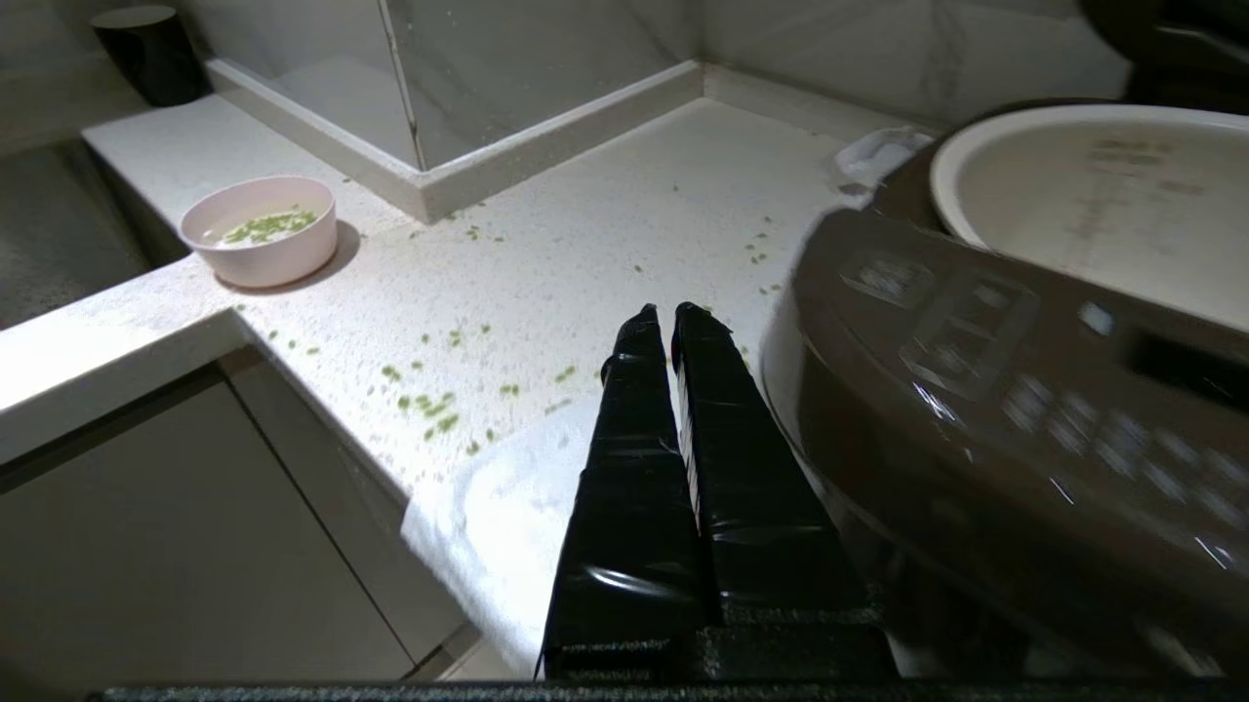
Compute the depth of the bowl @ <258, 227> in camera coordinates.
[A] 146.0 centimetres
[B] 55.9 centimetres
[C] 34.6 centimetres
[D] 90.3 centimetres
[B] 55.9 centimetres
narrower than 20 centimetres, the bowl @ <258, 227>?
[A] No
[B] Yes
[B] Yes
